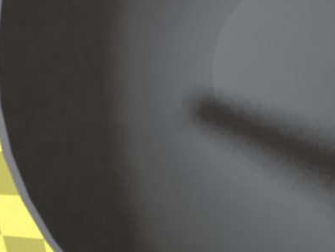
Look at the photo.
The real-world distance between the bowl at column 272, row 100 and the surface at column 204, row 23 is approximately 3.5 centimeters.
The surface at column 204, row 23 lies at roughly 14.7 centimeters from the camera.
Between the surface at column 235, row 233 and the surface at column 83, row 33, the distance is 8.8 centimeters.
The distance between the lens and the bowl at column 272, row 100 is 15.2 centimeters.
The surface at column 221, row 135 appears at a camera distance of 16.2 centimeters.
